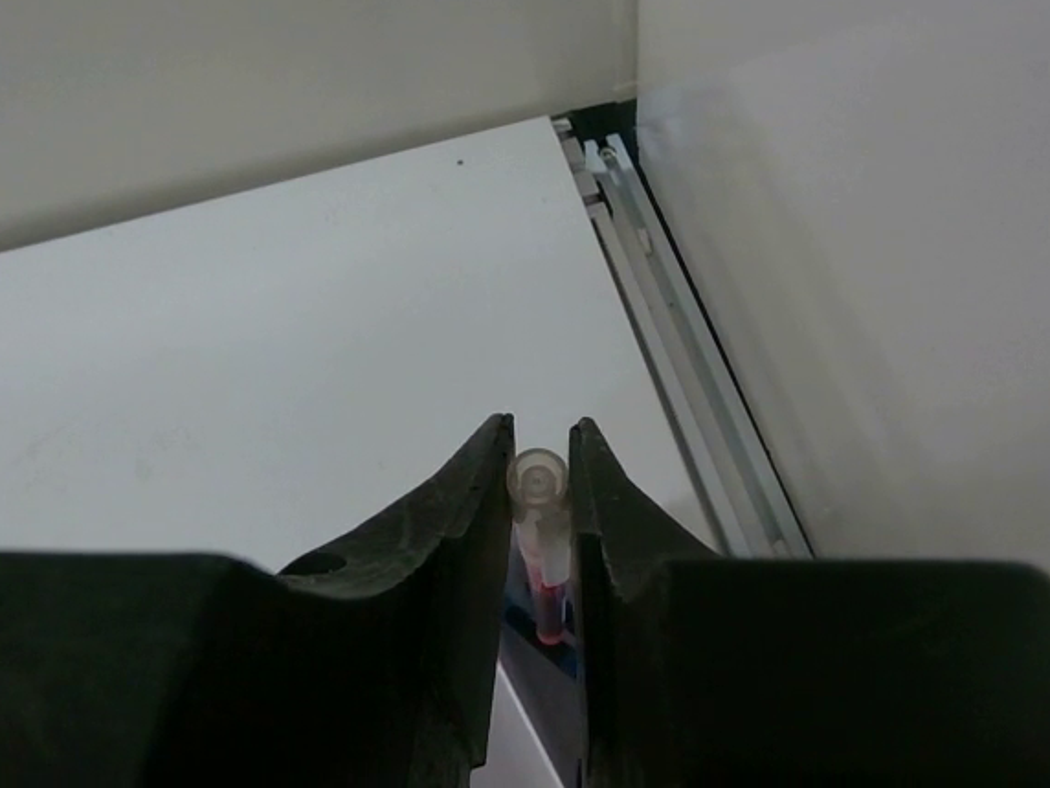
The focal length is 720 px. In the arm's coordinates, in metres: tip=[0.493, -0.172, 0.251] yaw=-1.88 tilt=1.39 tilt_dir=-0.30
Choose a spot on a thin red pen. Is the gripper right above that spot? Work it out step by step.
Thin red pen: at (542, 495)
Spot straight below the gripper: (577, 615)
Error right in the image ~ 0.002 m
Error up in the image ~ -0.020 m (as if seen from straight overhead; perspective puts the point's pixel above the landing spot)
Image right, in the arm's axes = (cos(yaw), sin(yaw)) = (cos(-1.88), sin(-1.88)) = (-0.304, -0.953)
Image up, in the arm's axes = (-sin(yaw), cos(yaw)) = (0.953, -0.304)
Move = error right * image right + error up * image up = 0.002 * (-0.304, -0.953) + (-0.020) * (0.953, -0.304) = (-0.020, 0.004) m
Goal = tip + move = (0.493, -0.172) + (-0.020, 0.004) = (0.473, -0.168) m
Length of the move = sqrt((-0.020)**2 + 0.004**2) = 0.02040 m
Lined up (within 0.02 m)? 0.02040 >= 0.02, so no
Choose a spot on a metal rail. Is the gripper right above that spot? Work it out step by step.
Metal rail: at (691, 348)
Spot straight below the gripper: (577, 615)
Error right in the image ~ 0.070 m
Error up in the image ~ 0.167 m
Image right, in the arm's axes = (cos(yaw), sin(yaw)) = (cos(-1.88), sin(-1.88)) = (-0.304, -0.953)
Image up, in the arm's axes = (-sin(yaw), cos(yaw)) = (0.953, -0.304)
Move = error right * image right + error up * image up = 0.070 * (-0.304, -0.953) + 0.167 * (0.953, -0.304) = (0.138, -0.117) m
Goal = tip + move = (0.493, -0.172) + (0.138, -0.117) = (0.631, -0.289) m
Length of the move = sqrt(0.138**2 + (-0.117)**2) = 0.181 m
Lined up (within 0.02 m)? 0.181 >= 0.02, so no
